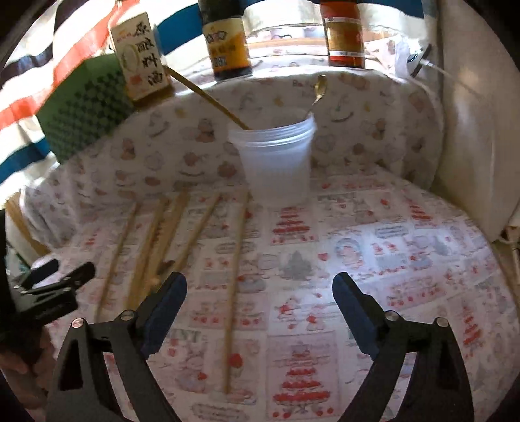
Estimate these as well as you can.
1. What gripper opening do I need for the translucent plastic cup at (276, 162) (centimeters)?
Probably around 7.7 centimeters.
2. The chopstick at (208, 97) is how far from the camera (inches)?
It's 7.5 inches away.
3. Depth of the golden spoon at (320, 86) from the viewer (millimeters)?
175 millimeters.
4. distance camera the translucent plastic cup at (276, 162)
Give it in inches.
7.7 inches, roughly.
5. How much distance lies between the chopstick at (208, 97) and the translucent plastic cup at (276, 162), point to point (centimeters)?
Best guess: 11.1 centimeters.
